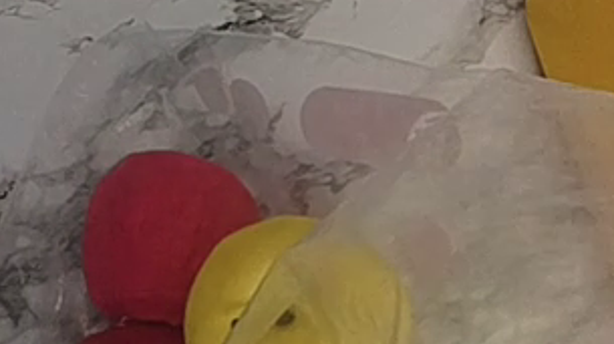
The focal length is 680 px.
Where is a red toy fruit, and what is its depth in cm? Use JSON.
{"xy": [160, 208], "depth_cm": 24.2}
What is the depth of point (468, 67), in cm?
37.0
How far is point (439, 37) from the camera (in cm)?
36.9
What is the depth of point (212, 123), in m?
0.32
